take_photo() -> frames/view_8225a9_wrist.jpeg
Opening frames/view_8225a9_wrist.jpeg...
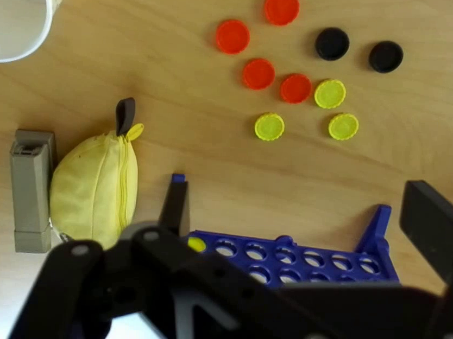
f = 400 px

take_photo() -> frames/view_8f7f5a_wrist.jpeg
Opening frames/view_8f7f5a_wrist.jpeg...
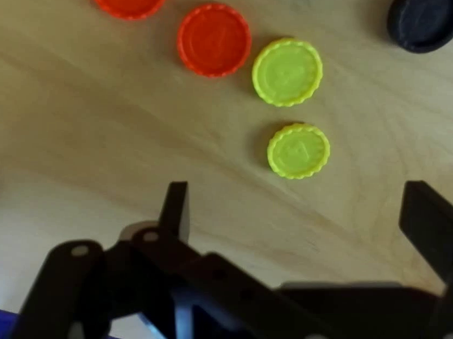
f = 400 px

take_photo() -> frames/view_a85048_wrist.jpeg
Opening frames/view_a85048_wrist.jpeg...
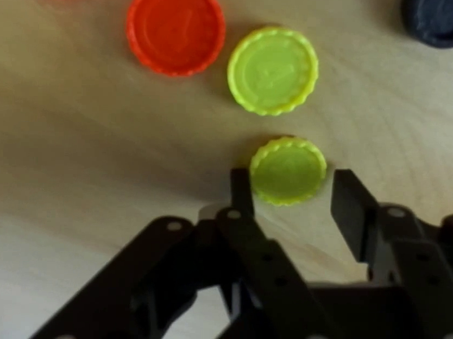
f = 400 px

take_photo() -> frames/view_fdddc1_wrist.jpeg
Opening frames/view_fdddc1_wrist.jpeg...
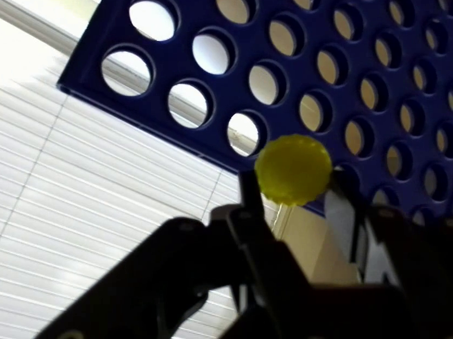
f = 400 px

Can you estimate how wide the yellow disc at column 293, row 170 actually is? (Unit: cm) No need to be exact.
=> 3 cm
